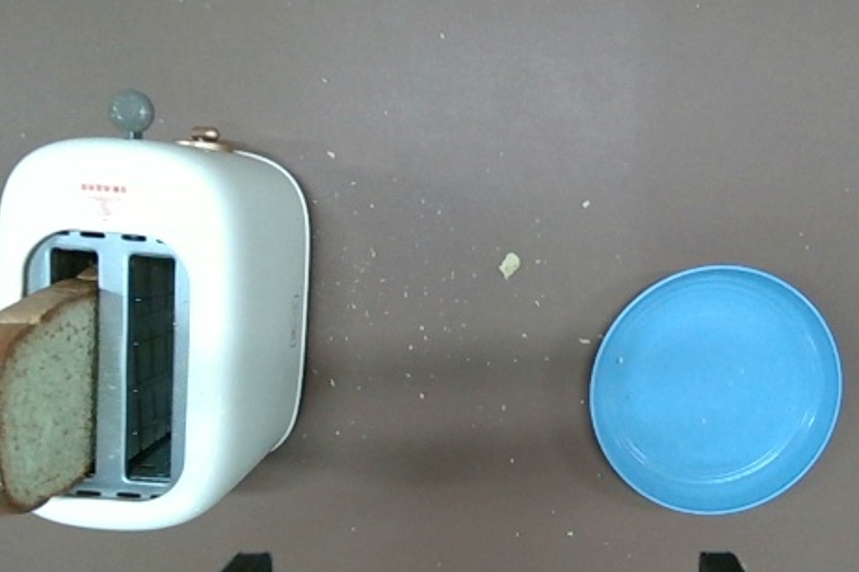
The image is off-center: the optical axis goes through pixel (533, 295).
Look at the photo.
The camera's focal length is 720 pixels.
How is the toaster positioned relative to the gripper's fingertips? Answer with x, y, z in cm, where the camera axes are x right, y down, z forward.
(-17.6, -9.9, 22.4)

State the position of the outer slice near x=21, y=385 relative to the fingertips of the gripper as x, y, z values in cm, with the camera axes being x right, y down, z forward.
(-23.4, -2.0, 17.5)

